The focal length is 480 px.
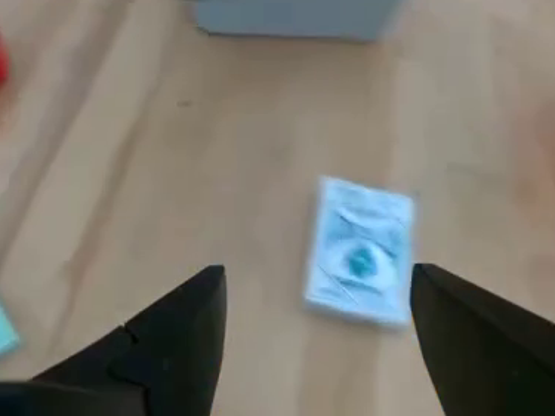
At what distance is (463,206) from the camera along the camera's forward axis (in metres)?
0.363

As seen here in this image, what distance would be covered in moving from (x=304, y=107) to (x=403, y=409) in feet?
0.750

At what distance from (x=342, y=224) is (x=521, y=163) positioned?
183 millimetres

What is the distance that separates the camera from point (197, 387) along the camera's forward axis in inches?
3.15

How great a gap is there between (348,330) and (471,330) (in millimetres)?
230

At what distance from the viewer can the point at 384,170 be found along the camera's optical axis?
0.366 m

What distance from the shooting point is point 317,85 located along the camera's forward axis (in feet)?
1.301

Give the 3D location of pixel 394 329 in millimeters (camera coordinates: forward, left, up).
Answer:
(307, -74, -77)

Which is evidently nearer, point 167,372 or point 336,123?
point 167,372

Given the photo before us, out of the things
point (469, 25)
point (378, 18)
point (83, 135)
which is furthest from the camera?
point (469, 25)

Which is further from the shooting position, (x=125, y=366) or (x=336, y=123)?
(x=336, y=123)

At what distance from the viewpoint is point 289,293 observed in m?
0.306

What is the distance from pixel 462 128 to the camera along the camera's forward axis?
401 millimetres

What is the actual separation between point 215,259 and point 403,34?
285 millimetres

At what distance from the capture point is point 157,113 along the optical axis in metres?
0.355

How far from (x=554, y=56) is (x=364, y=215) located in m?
0.300

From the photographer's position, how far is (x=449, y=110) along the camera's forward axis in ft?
1.339

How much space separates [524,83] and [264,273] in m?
0.313

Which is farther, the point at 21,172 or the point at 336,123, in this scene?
the point at 336,123

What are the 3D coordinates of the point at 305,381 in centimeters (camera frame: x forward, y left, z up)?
(28.3, -1.6, -10.2)

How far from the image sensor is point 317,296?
28.9 cm

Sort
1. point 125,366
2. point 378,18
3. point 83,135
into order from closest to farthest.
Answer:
point 125,366
point 83,135
point 378,18

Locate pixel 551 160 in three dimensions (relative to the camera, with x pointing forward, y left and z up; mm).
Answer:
(401, -229, 40)
